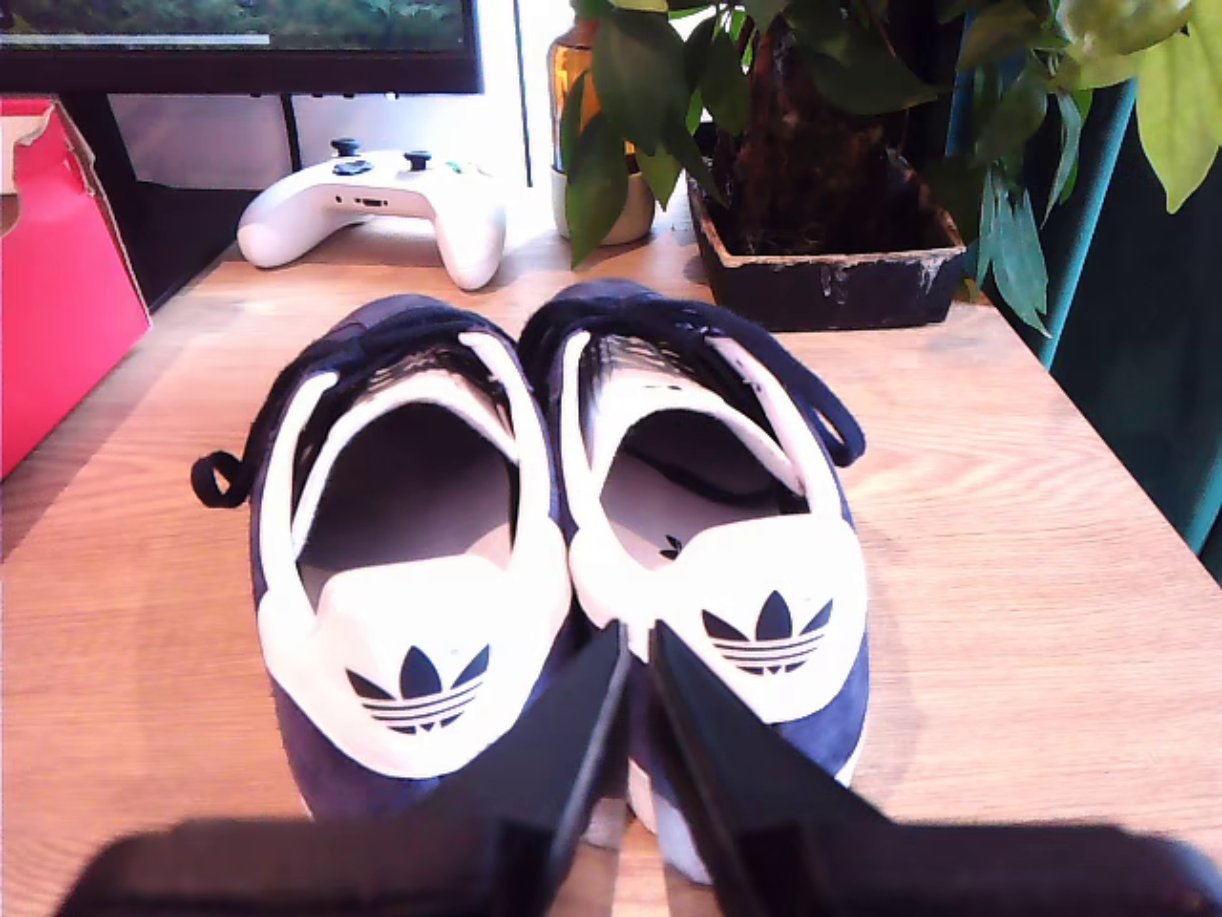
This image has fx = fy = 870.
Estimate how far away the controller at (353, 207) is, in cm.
51.4
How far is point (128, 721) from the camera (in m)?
0.264
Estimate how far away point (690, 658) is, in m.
0.115
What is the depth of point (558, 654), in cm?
20.1
